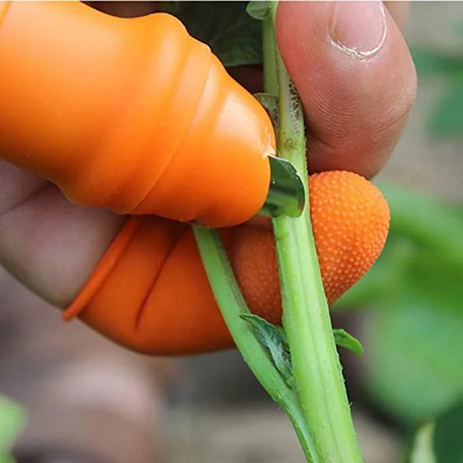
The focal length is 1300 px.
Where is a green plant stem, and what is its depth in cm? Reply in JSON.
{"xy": [246, 335], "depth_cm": 18.5}
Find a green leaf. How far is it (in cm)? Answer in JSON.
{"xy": [273, 344], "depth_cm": 18.3}
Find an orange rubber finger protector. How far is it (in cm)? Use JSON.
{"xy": [180, 287], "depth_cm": 20.9}
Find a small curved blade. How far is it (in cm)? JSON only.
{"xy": [284, 190], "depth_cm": 18.0}
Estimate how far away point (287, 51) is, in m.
0.19
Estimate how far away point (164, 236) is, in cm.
21.7
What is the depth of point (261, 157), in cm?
17.5
